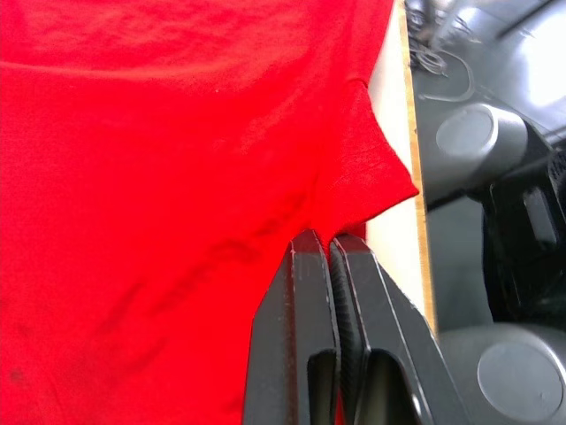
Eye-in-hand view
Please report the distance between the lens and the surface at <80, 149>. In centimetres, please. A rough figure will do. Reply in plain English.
From where the picture was taken, the surface at <80, 149> is about 16 cm away.

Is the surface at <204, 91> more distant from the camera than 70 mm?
Yes

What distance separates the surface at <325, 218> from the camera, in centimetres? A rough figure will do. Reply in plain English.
The surface at <325, 218> lies at roughly 9 cm from the camera.

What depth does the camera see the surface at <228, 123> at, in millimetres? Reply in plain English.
The depth of the surface at <228, 123> is 168 mm.

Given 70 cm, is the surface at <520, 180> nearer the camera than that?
Yes

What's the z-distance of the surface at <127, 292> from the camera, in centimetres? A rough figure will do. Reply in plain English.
The surface at <127, 292> is at a depth of 12 cm.

